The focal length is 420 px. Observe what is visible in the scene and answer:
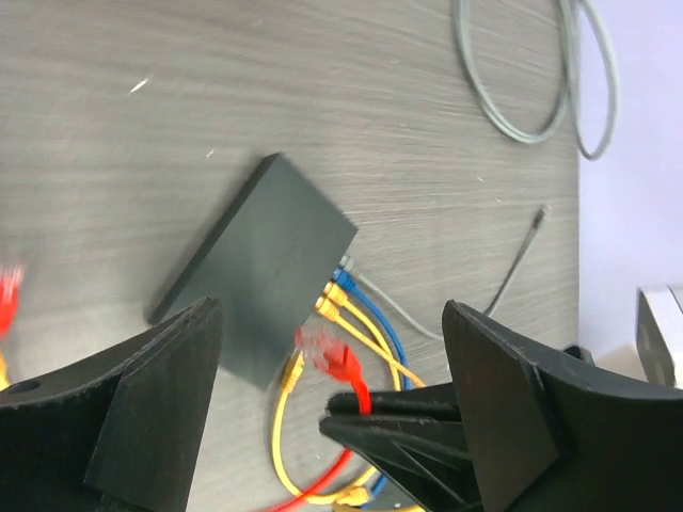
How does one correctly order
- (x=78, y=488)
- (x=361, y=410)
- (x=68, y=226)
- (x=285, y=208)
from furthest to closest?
1. (x=285, y=208)
2. (x=68, y=226)
3. (x=361, y=410)
4. (x=78, y=488)

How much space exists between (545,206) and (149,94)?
55.5cm

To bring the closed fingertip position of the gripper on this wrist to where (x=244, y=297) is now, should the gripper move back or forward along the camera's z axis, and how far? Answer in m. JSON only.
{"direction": "forward", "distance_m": 0.158}

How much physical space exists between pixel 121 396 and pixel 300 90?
0.33m

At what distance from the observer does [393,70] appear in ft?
1.39

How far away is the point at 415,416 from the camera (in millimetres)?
211

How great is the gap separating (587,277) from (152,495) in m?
0.78

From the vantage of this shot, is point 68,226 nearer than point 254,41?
Yes

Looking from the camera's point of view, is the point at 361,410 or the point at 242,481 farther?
the point at 242,481

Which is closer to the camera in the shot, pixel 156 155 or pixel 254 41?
pixel 156 155

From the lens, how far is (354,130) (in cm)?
39.6

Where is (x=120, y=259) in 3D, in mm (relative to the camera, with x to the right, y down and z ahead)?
(-149, 1, 278)

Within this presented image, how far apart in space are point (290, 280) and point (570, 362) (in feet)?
0.85

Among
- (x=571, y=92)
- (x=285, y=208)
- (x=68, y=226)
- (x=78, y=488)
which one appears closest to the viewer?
(x=78, y=488)

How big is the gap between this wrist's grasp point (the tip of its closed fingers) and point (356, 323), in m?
0.26

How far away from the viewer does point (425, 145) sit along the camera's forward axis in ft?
1.50

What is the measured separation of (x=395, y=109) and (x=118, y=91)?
257 mm

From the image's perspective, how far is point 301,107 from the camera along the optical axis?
36.0 centimetres

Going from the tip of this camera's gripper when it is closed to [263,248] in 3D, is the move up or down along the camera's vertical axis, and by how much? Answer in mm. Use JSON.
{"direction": "up", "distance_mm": 26}

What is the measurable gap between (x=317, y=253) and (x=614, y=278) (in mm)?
588

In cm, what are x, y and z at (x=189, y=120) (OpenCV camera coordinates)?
(-11.1, -10.1, 30.3)

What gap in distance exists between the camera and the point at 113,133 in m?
0.27

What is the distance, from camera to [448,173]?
48.3cm

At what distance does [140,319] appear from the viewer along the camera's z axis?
0.29 m

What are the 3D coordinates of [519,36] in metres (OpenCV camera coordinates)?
(0.240, -0.302, 0.565)

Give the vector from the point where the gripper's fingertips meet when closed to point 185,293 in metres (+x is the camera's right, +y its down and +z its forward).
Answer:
(-0.103, 0.006, 0.132)

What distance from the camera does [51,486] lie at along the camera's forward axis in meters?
0.06
